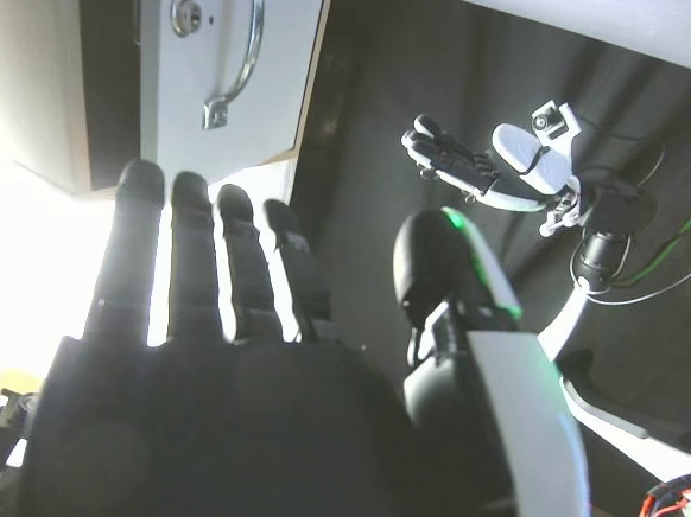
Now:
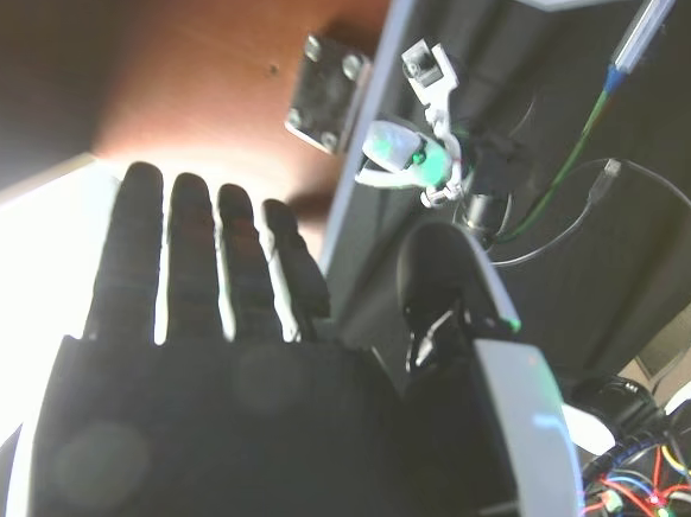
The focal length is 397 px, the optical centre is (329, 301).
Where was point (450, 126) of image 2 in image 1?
[572, 168]
